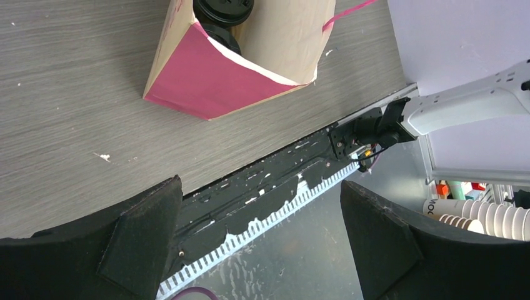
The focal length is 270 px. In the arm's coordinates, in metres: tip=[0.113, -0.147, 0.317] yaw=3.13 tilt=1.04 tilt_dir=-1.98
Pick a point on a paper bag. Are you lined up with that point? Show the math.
Paper bag: at (207, 81)
Going straight down, the gripper lands at: (151, 171)
Error right in the image ≈ 0.015 m
Error up in the image ≈ 0.090 m
Image right, in the arm's axes = (cos(yaw), sin(yaw)) = (cos(3.13), sin(3.13)) = (-1.000, 0.012)
Image up, in the arm's axes = (-sin(yaw), cos(yaw)) = (-0.012, -1.000)
Move = error right · image right + error up · image up = 0.015 · (-1.000, 0.012) + 0.090 · (-0.012, -1.000) = (-0.016, -0.090) m
Target = tip + move = (0.113, -0.147) + (-0.016, -0.090) = (0.097, -0.237) m
Distance to move = √((-0.016)² + (-0.090)²) = 0.091 m
Lined up (within 0.02 m)? 0.091 ≥ 0.02, so no
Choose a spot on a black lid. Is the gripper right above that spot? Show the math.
Black lid: at (221, 34)
Going straight down, the gripper lands at: (151, 171)
Error right in the image ≈ 0.057 m
Error up in the image ≈ 0.175 m
Image right, in the arm's axes = (cos(yaw), sin(yaw)) = (cos(3.13), sin(3.13)) = (-1.000, 0.012)
Image up, in the arm's axes = (-sin(yaw), cos(yaw)) = (-0.012, -1.000)
Move = error right · image right + error up · image up = 0.057 · (-1.000, 0.012) + 0.175 · (-0.012, -1.000) = (-0.059, -0.174) m
Target = tip + move = (0.113, -0.147) + (-0.059, -0.174) = (0.054, -0.321) m
Distance to move = √((-0.059)² + (-0.174)²) = 0.184 m
Lined up (within 0.02 m)? 0.184 ≥ 0.02, so no
